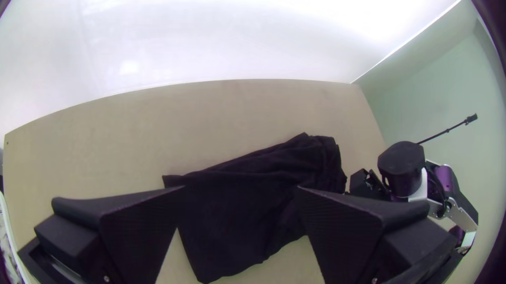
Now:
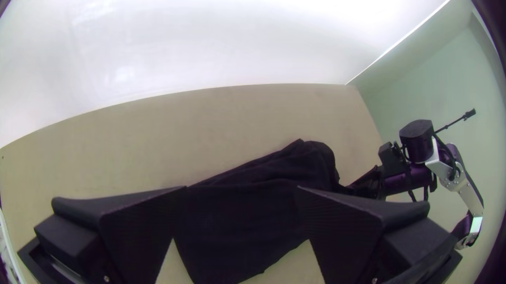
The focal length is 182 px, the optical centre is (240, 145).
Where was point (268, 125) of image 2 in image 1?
[273, 117]
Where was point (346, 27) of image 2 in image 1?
[351, 26]
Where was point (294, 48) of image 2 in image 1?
[300, 45]
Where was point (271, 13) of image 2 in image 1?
[279, 10]
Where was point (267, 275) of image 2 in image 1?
[266, 264]
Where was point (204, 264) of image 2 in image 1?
[207, 251]
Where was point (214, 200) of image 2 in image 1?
[219, 187]
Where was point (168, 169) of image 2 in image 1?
[175, 156]
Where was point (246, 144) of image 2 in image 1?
[252, 135]
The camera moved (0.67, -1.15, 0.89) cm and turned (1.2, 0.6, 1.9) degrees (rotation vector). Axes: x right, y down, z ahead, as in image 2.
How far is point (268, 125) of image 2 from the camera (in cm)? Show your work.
In image 1: (273, 117)
Lens distortion: small
With the camera's turn undone = (273, 117) rotated by (-1.2, -0.6, -1.9) degrees = (270, 120)
Parallax in y = 120 − 125 = -5 px, too small to triangulate
Depth by eye ≈ 38.1 cm
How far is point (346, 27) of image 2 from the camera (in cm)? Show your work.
In image 1: (351, 26)
Lens distortion: too large to triangulate
Depth by eye ≈ 42.6 cm
